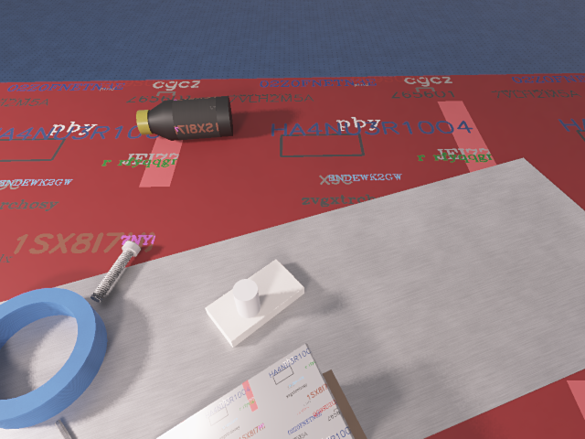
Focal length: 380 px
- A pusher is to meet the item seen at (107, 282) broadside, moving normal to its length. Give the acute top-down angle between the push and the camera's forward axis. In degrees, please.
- Approximately 73 degrees.
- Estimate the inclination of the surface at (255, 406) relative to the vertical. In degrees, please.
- Approximately 67 degrees.
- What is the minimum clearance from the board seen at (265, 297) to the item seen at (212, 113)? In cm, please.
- Approximately 19.6 centimetres.
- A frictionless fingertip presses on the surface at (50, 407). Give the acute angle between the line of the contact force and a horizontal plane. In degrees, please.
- Approximately 0 degrees.
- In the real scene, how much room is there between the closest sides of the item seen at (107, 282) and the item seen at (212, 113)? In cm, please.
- Approximately 15.7 centimetres.
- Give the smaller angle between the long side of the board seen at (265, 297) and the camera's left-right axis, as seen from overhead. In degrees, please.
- Approximately 40 degrees.
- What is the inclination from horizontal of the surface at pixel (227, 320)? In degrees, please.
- Approximately 0 degrees.
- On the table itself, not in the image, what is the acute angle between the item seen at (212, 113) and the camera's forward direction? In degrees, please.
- Approximately 85 degrees.
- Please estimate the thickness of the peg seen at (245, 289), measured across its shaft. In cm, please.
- Approximately 2.0 centimetres.
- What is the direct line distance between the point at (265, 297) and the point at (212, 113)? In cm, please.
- Approximately 24.4 centimetres.
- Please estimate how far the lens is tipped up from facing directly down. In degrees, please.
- Approximately 41 degrees.
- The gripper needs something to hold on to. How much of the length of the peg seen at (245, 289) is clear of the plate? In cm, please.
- Approximately 2.9 centimetres.
